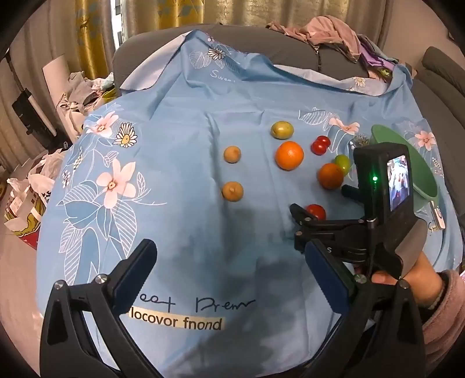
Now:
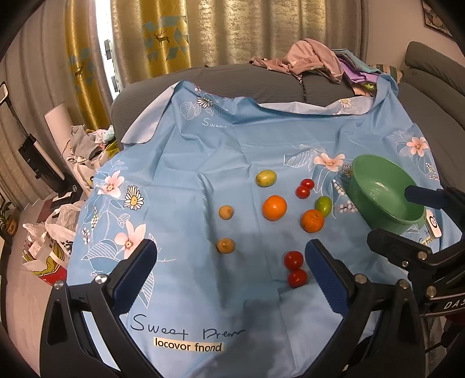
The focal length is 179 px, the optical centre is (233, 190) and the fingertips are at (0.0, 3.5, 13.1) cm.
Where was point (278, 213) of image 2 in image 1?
[293, 161]
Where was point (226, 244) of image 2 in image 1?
[234, 190]
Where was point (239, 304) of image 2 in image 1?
[250, 263]
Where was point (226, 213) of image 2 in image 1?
[232, 155]
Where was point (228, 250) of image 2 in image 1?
[236, 197]
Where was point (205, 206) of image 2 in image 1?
[210, 143]
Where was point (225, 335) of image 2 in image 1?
[227, 307]
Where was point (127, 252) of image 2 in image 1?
[109, 194]
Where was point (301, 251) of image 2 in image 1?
[322, 205]
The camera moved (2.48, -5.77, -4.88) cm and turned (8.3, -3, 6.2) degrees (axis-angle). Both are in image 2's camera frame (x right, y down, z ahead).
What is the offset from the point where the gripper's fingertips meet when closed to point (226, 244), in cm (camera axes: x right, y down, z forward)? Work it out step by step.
Match in image 1: (234, 190)
Lens distortion: too large to triangulate
Depth by eye ≈ 27.2 cm
Right of the camera ≈ -1.1 cm
Down from the camera ≈ 8.6 cm
Offset = (right, down, depth) - fingertips = (-1.1, 8.6, 27.2) - (0.0, 3.5, 13.1) = (-1.1, 5.1, 14.1) cm
Between the fingers? no
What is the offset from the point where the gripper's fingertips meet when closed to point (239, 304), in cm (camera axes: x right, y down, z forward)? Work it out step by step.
Match in image 1: (250, 263)
Lens distortion: large, but it mostly cancels out here
Without the rotation = (250, 263) rotated by (-8.3, 3, -6.2) degrees = (271, 293)
Disparity in x = 271 - 239 = 32 px
Pixels from centre = 271 - 233 = 38 px
Depth = (focal length × move right - pixels from centre × move ahead) / disparity = (179 × 2.48 - 38 × (-4.88)) / 32 = (443.92 - (-185.44)) / 32 = 629.36 / 32 = 19.7 cm
Right of the camera ≈ 0.8 cm
Down from the camera ≈ 14.8 cm
Offset = (right, down, depth) - fingertips = (0.8, 14.8, 19.7) - (0.0, 3.5, 13.1) = (0.8, 11.3, 6.6) cm
Between the fingers? no
